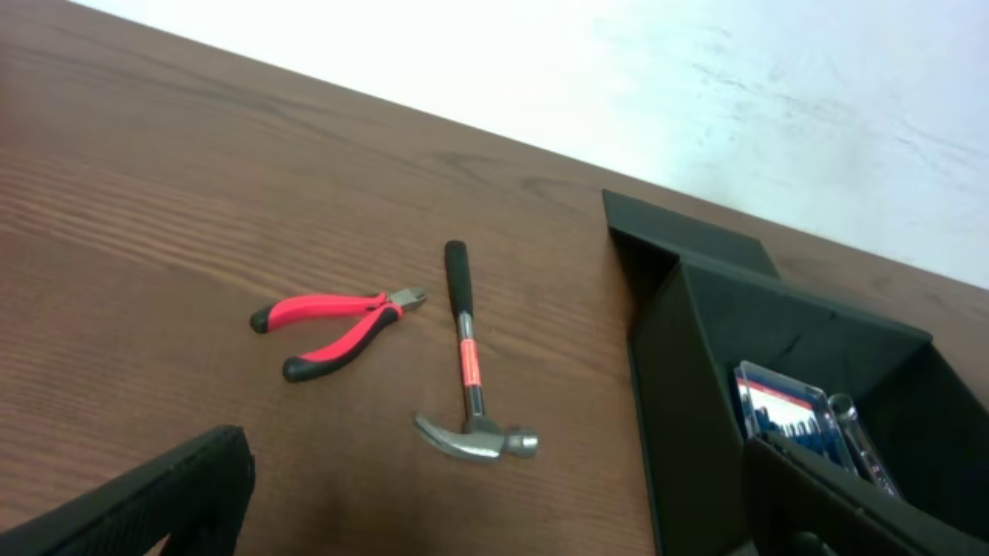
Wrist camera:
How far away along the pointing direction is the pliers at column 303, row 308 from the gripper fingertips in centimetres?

19 cm

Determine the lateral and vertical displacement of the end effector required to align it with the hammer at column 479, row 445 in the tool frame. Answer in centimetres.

left: 1 cm; down: 12 cm

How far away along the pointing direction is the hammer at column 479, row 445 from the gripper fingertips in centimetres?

13 cm

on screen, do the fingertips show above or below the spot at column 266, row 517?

above

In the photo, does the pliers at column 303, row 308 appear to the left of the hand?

yes

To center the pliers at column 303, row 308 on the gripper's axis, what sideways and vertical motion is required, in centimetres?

left: 12 cm; down: 7 cm

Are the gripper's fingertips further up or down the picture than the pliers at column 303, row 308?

down

